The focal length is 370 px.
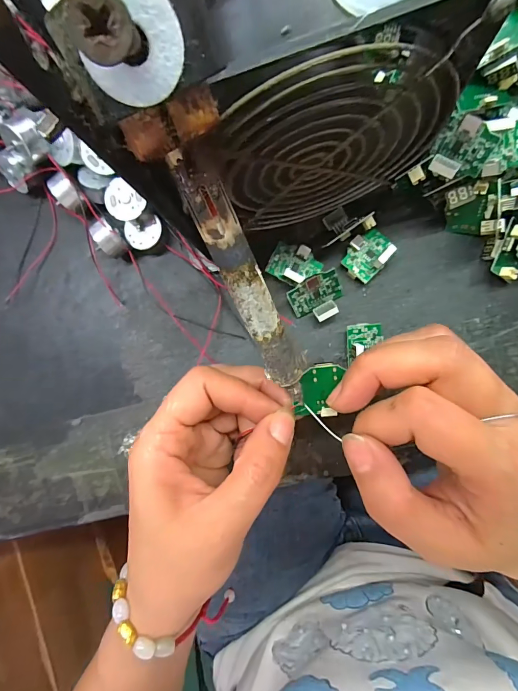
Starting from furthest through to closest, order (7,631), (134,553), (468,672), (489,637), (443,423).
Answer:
1. (7,631)
2. (489,637)
3. (468,672)
4. (134,553)
5. (443,423)

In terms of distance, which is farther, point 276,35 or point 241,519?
point 241,519

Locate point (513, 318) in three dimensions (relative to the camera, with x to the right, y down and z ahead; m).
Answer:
(0.148, -0.016, 0.215)

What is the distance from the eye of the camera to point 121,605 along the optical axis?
0.556ft

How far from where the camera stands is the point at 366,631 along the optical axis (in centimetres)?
24.5

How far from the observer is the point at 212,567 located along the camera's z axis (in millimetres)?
142

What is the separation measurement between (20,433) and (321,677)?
0.239 meters

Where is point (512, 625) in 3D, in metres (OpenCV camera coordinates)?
(0.200, 0.222, 0.291)

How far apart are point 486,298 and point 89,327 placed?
0.805 feet

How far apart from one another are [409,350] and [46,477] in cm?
23.7

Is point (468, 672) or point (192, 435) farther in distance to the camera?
point (468, 672)

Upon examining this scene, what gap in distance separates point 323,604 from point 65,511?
21.9 cm

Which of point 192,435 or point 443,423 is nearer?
point 443,423

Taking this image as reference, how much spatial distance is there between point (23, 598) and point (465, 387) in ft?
1.997

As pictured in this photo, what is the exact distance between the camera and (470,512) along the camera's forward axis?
139 millimetres

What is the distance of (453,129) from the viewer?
174 mm

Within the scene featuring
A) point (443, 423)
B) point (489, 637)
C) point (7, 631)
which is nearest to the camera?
point (443, 423)

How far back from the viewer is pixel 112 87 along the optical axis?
0.071 meters

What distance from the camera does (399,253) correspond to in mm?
223

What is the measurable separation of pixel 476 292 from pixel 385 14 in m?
0.163

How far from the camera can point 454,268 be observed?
220mm

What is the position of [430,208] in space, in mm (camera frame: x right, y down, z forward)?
(103, -82, 221)

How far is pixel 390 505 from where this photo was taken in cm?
13.5
